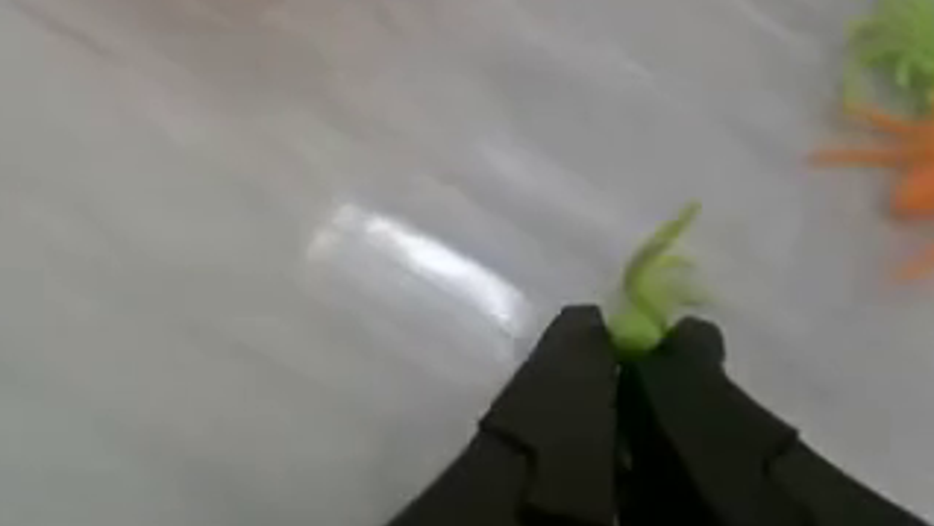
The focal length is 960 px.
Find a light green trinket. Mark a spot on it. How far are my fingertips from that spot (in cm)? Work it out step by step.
Where the fingertips would meet: pixel (623, 348), depth ≈ 10.9 cm
Light green trinket: pixel (659, 280), depth ≈ 12.4 cm
Ahead = object depth − fingertip depth = 12.4 − 10.9 = 1.5 cm
Right of the fingertips ≈ 0.6 cm
Down from the fingertips ≈ -0.6 cm
Total distance = √(ahead² + right² + down²) = √(1.5² + 0.6² + (-0.6)²) = 1.7 cm
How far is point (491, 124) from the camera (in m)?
0.129
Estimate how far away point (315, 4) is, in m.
0.133
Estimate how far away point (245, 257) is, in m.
0.122
